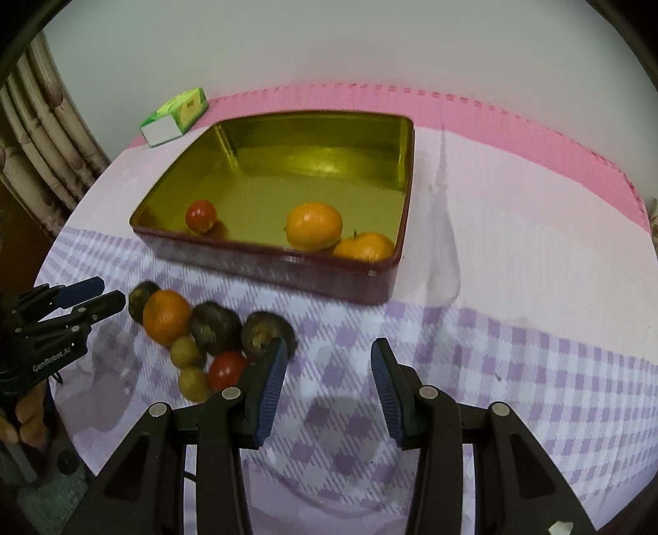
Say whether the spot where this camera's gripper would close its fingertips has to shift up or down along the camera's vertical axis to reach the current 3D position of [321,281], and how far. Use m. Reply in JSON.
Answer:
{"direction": "up", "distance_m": 0.034}

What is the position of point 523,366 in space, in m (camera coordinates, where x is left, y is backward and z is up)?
(-0.135, -0.134, -0.062)

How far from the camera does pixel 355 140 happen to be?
0.24 m

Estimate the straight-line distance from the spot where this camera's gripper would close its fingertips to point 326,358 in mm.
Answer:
31

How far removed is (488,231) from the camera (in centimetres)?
19.0

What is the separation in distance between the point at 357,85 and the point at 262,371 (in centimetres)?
47.9

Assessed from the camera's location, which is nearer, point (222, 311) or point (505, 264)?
point (222, 311)

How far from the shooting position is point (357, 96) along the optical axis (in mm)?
341

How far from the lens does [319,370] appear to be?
0.15 m

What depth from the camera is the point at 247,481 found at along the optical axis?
0.386ft

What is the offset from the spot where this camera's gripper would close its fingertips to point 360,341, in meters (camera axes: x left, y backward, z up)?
(-0.017, -0.030, -0.004)

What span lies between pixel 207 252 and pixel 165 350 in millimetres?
88

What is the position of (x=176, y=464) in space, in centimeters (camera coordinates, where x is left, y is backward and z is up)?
(4.7, -5.0, -5.6)

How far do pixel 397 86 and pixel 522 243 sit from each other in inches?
14.29

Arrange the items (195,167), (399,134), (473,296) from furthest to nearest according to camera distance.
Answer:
(195,167)
(399,134)
(473,296)

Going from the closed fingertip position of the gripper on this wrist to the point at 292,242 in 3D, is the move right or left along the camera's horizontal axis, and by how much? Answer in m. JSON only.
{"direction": "left", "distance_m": 0.029}

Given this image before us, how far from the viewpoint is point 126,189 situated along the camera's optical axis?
0.31 metres

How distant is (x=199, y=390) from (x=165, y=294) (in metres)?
0.07

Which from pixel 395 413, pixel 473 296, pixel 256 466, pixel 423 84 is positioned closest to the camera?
pixel 395 413

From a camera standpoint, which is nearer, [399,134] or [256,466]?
[256,466]

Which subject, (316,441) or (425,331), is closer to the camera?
(316,441)

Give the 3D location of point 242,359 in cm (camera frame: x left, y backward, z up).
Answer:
(5.4, -14.3, -4.9)

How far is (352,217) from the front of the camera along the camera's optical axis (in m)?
0.21

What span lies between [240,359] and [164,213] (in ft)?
0.61

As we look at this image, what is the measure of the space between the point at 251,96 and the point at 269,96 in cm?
5.3

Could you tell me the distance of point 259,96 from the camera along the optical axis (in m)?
0.39

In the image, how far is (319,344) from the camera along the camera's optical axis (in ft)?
0.53
